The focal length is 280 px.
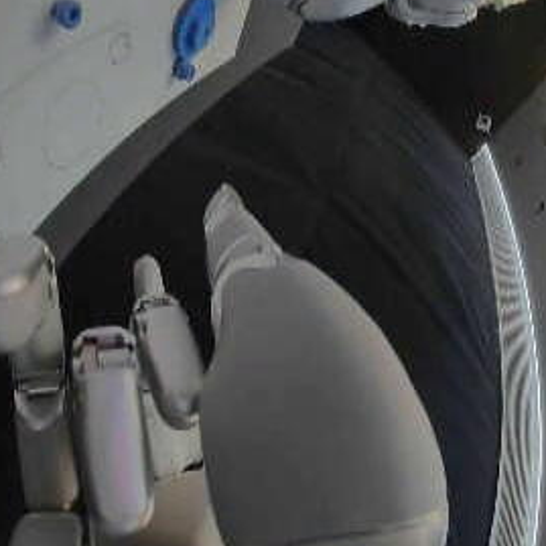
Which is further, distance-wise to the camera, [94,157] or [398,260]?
[398,260]

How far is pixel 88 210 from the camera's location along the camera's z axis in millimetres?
257

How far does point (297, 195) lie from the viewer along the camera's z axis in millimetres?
1026

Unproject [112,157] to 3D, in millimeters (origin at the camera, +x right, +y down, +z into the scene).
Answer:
(-169, -105, 253)

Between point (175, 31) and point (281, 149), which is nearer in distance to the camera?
point (175, 31)

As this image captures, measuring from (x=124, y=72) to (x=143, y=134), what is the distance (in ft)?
0.338

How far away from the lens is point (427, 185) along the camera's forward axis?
1.473 meters

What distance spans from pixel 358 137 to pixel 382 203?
0.360 m

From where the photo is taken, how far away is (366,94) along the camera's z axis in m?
1.669

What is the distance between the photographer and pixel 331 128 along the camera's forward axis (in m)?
1.304

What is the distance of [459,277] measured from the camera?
125.6 cm

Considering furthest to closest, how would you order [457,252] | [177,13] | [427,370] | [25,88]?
[457,252], [427,370], [177,13], [25,88]

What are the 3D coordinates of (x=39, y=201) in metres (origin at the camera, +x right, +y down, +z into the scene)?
(-0.185, -0.052, 0.166)

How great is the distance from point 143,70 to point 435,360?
45.86 inches

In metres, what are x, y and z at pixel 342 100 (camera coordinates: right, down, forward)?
(0.420, -0.805, 1.485)

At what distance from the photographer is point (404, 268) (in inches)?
43.09

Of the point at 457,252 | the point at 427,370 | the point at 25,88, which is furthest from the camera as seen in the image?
the point at 457,252

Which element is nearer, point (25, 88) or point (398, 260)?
point (25, 88)

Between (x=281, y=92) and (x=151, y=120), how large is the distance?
3.810 feet

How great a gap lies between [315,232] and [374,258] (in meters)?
0.260

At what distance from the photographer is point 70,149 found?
176 millimetres

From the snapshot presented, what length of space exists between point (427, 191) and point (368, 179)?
0.479 metres

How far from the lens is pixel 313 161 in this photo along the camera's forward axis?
3.745 ft
